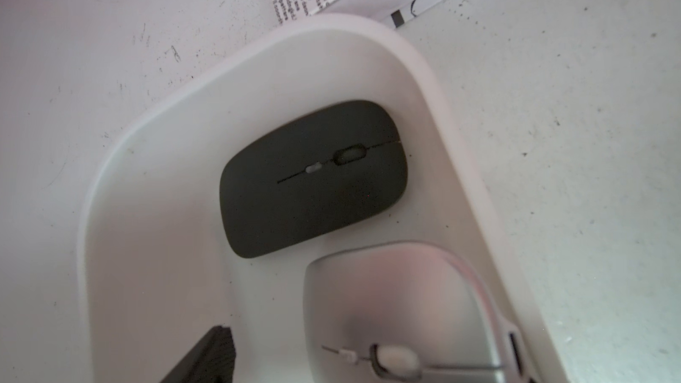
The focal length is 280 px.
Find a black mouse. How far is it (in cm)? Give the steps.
Location: (319, 175)
Endpoints: (289, 122), (329, 231)
Size in pixels = sqrt((329 - 289)^2 + (231 - 122)^2) = 116 px
Real size ≈ 5.6 cm
Depth = focal length * real size / size in pixels = 280 * 5.6 / 116 = 13.5 cm
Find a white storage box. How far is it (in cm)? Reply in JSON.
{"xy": [167, 282], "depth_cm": 14.7}
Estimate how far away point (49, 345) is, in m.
0.22
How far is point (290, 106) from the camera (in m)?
0.14
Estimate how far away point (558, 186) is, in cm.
12.8
